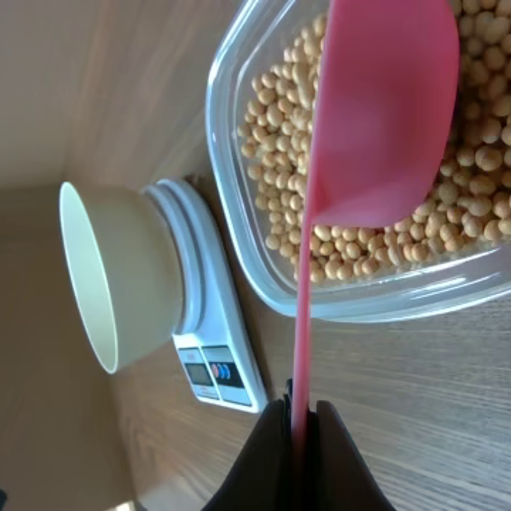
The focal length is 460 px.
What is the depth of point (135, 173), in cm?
57.3
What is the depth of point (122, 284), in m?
0.332
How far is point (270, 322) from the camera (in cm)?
35.4
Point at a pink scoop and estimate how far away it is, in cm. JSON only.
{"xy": [389, 50], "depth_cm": 10.6}
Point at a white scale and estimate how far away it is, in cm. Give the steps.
Pixel: (210, 334)
Opposite edges: (165, 181), (231, 408)
Size in the image = sqrt((231 - 165)**2 + (408 - 181)**2) = 236 px
True size ~ 21.2 cm
Distance = focal length * true size / size in the image = 460 * 21.2 / 236 = 41.3 cm
